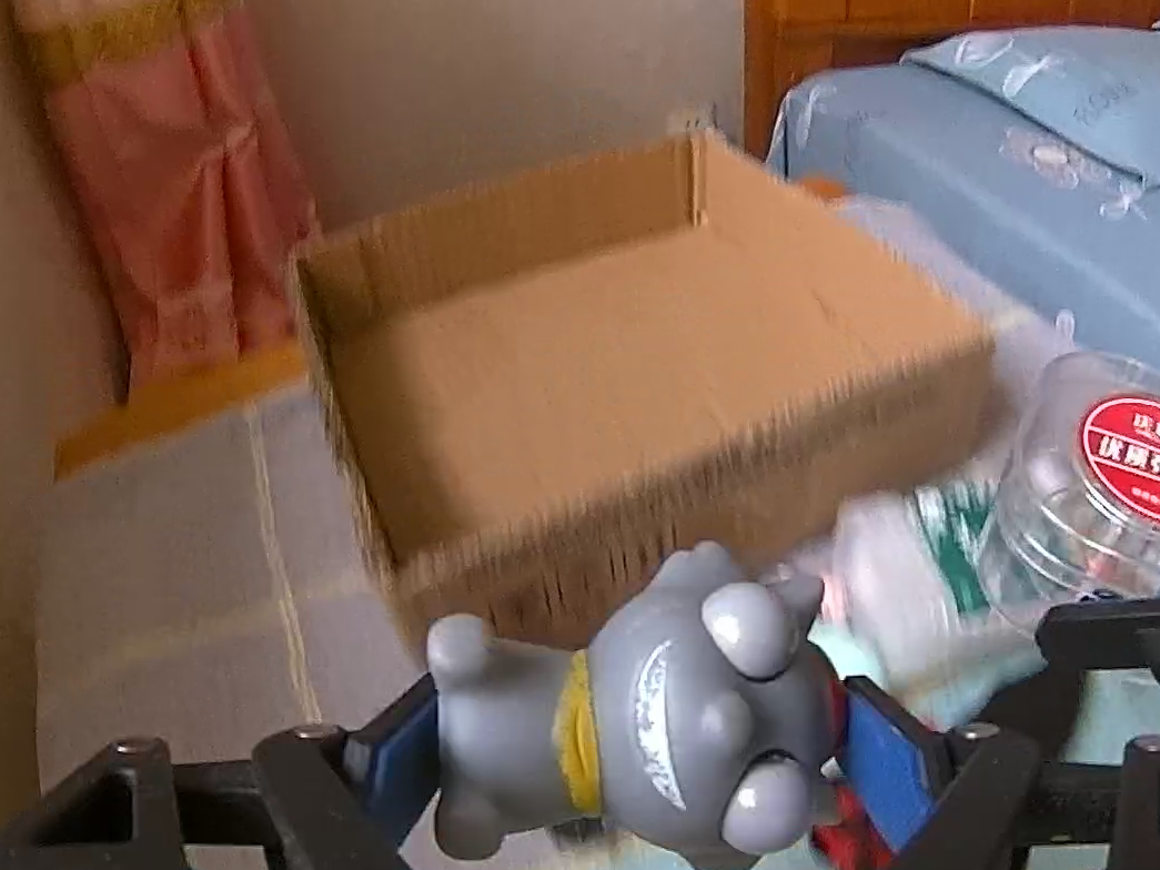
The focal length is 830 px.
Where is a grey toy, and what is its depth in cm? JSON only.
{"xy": [693, 727], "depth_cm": 11.9}
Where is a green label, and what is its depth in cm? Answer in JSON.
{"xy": [951, 512], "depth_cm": 29.0}
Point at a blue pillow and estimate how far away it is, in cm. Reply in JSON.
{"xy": [1118, 91], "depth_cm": 87.1}
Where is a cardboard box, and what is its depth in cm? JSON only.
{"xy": [594, 366], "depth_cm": 40.2}
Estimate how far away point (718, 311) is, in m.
0.434
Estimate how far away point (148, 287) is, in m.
0.734
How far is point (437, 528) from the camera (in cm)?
32.9
